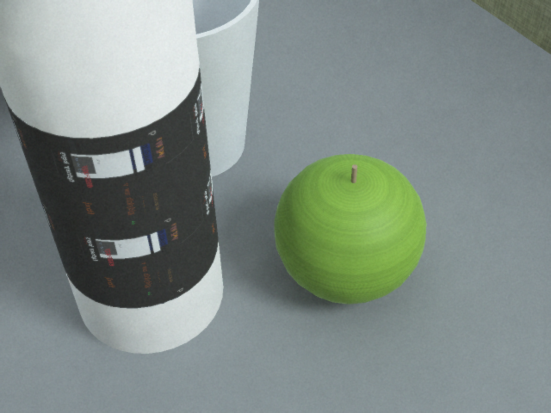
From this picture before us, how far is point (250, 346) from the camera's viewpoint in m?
0.412

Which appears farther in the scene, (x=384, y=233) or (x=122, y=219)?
(x=384, y=233)

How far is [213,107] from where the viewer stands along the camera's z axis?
1.439ft

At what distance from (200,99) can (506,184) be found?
22.7 centimetres

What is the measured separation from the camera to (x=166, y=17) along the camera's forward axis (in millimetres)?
279

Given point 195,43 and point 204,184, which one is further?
point 204,184

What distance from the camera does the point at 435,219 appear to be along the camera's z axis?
1.522 feet

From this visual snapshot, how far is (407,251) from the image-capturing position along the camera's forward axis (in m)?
0.389

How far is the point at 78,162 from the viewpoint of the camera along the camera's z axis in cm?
30.7

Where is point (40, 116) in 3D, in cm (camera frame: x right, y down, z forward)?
(-8.3, -3.2, 29.3)

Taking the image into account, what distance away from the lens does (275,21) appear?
58.4 centimetres

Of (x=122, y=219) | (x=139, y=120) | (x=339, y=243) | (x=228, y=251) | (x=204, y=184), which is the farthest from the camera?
(x=228, y=251)

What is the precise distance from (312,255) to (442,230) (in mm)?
106

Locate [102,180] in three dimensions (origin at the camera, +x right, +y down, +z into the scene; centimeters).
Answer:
(-6.6, -1.0, 31.3)

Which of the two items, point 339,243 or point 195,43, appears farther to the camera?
point 339,243

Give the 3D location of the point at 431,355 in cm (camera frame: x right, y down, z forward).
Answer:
(7.7, 7.4, 40.7)

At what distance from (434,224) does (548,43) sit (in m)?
0.313

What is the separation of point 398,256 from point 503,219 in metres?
0.106

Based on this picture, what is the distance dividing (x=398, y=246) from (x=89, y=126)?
161mm

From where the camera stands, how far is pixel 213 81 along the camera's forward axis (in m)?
0.423

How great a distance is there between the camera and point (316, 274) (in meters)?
0.390

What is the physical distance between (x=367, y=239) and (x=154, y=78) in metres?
0.137

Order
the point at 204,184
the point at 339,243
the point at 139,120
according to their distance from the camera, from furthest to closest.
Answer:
the point at 339,243 > the point at 204,184 > the point at 139,120
